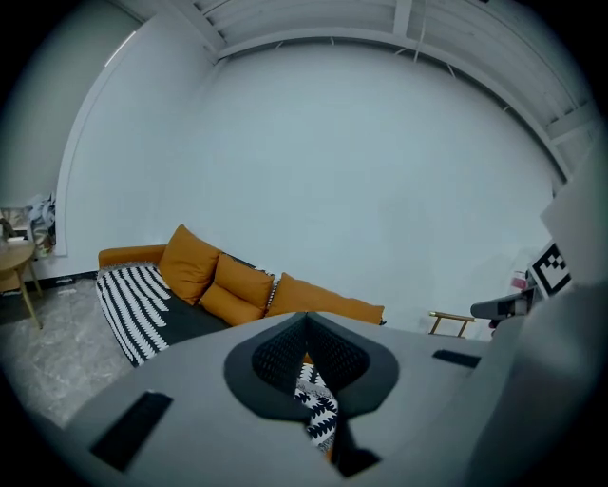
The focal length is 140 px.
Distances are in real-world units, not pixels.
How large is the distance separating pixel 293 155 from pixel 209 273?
0.85 meters

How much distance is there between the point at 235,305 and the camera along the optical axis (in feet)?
2.19

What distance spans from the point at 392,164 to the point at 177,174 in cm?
171.5

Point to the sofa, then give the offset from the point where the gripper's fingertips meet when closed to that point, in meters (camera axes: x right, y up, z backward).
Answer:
(323, 305), offset (0.077, -0.228, -0.495)

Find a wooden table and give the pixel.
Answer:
(12,259)

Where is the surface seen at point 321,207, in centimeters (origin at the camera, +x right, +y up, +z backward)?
(9.2, 18.6, -75.5)

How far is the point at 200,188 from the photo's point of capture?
930 millimetres

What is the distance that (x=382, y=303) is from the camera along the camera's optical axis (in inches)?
27.72

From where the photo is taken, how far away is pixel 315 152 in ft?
2.45

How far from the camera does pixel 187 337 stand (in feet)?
1.49

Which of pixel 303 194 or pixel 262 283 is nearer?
pixel 262 283

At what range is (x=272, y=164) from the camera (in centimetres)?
80.4

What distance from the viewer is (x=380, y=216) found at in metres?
0.69

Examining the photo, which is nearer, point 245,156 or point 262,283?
point 262,283

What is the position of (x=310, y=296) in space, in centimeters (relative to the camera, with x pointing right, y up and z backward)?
(2.7, -24.7, -63.5)

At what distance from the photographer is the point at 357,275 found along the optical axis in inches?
28.66

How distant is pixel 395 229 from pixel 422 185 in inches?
12.06

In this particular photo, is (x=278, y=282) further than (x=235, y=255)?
No

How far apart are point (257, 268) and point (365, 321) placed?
0.65 meters
